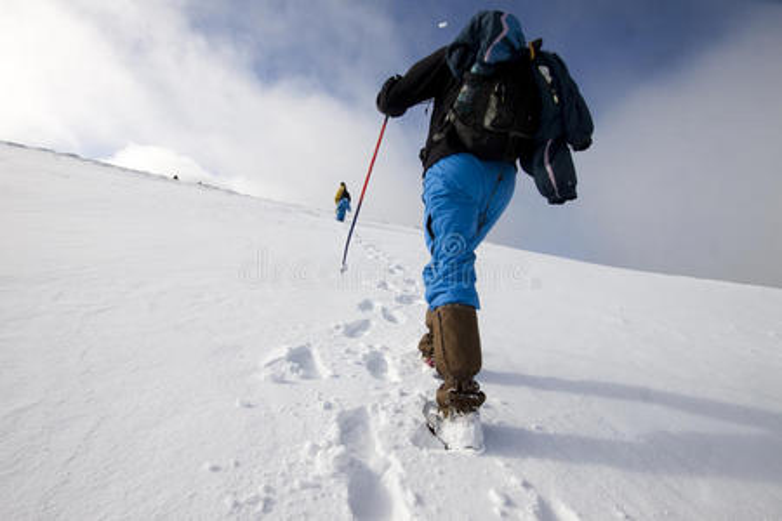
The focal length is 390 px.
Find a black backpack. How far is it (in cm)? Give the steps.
Pixel: (496, 110)
Edge pixels: (473, 153), (527, 56)
Span in pixels = √((527 − 473)² + (153 − 56)²) = 111 px
True span ≈ 33.9 cm
Depth = focal length × true span ÷ span in pixels = 390 × 33.9 ÷ 111 = 119.1 cm
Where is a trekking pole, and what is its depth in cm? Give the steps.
Pixel: (362, 198)
Edge pixels: (341, 271), (386, 117)
Span in pixels = √((386 − 341)² + (271 − 117)²) = 160 px
True span ≈ 92.3 cm
Depth = focal length × true span ÷ span in pixels = 390 × 92.3 ÷ 160 = 225.0 cm
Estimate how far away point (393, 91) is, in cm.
136.2
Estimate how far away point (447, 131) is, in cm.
127.9
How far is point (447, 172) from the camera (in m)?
1.245
